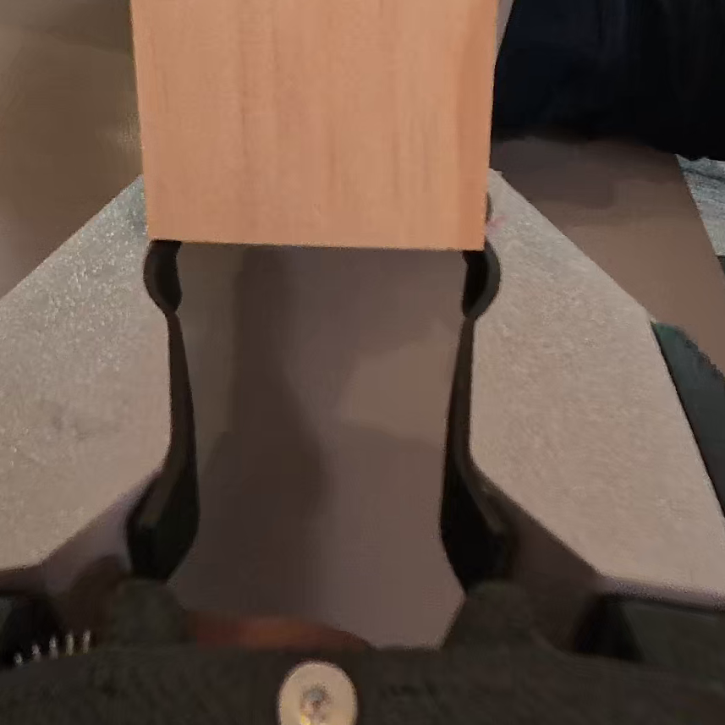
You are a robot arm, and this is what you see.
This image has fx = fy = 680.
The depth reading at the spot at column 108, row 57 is 11 inches.
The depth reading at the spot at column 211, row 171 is 4 inches.
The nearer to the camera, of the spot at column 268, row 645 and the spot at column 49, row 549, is the spot at column 49, row 549.
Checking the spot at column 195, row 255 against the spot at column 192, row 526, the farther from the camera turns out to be the spot at column 195, row 255.
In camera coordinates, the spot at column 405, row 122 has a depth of 4 inches.
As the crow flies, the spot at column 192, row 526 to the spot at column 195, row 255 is 6 inches.
